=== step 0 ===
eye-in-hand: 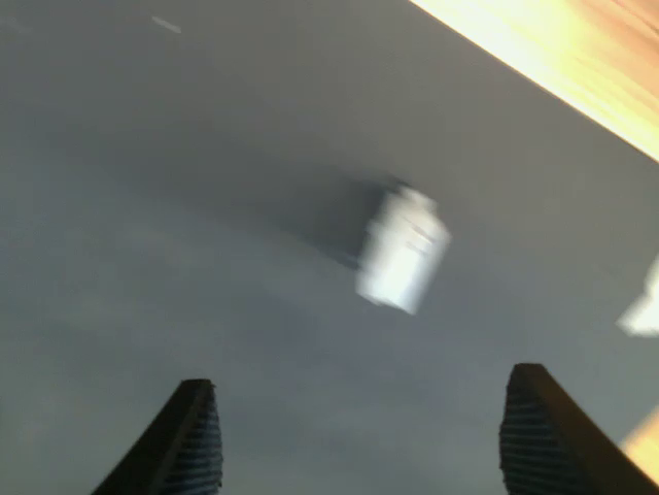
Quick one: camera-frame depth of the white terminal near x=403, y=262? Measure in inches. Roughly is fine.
The depth is 6 inches.
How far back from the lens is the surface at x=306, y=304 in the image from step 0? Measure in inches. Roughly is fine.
It's 7 inches away.
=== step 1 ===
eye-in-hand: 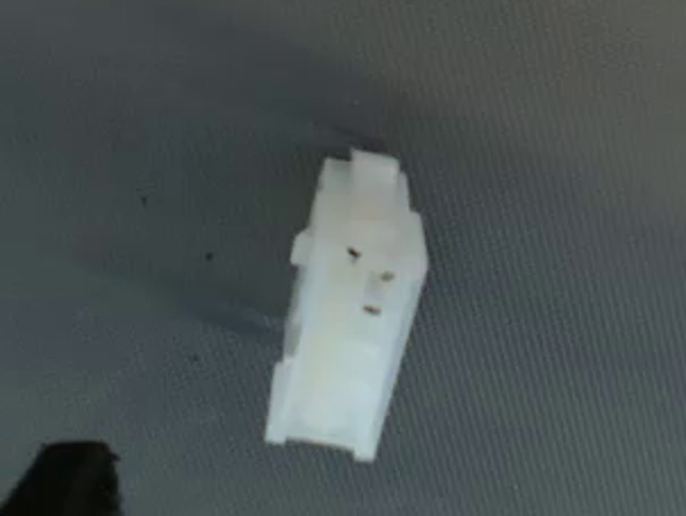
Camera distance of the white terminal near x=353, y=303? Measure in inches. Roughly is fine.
That's 6 inches.
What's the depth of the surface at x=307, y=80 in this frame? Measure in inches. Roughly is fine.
Maybe 6 inches.
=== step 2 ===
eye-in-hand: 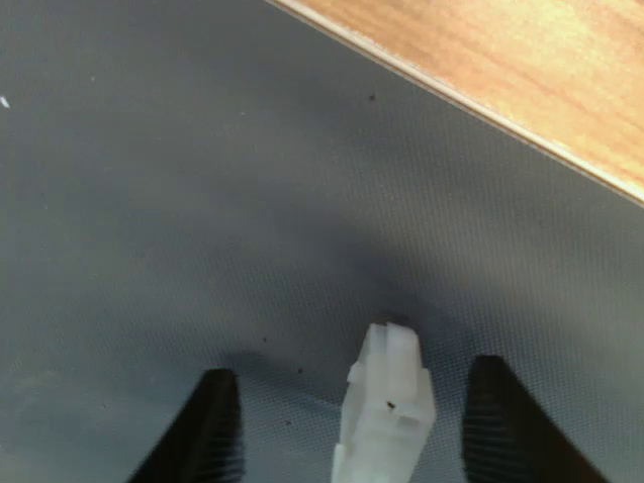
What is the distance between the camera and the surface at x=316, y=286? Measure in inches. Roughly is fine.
About 5 inches.
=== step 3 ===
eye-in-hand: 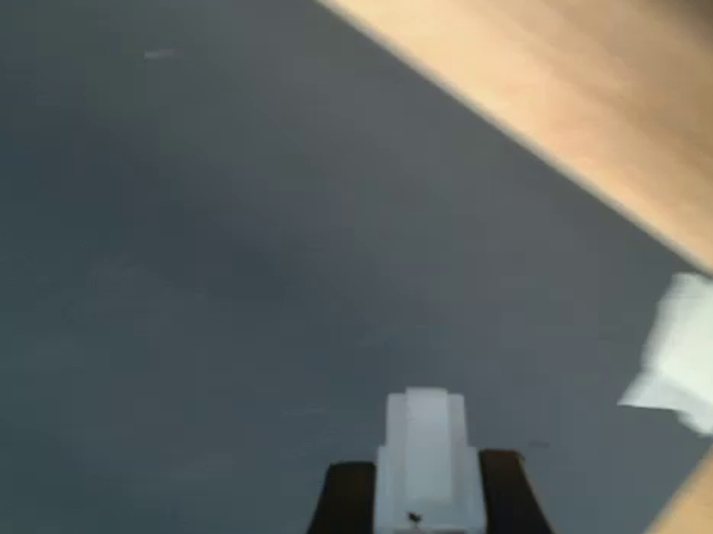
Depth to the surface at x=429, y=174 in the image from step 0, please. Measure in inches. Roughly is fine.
The camera is 7 inches from the surface at x=429, y=174 in the image from step 0.
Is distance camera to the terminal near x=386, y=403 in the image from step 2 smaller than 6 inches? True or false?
true
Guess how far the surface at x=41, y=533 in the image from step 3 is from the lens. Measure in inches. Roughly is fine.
Estimated at 11 inches.
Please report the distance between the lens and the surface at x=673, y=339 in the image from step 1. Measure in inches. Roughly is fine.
Depth: 7 inches.
